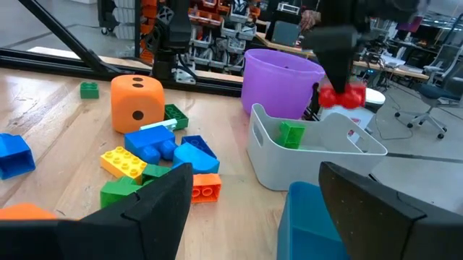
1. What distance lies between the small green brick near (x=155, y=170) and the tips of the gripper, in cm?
Approximately 21.1 centimetres
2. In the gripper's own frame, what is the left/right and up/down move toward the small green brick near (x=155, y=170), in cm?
Left: 10.7 centimetres, then down: 9.1 centimetres
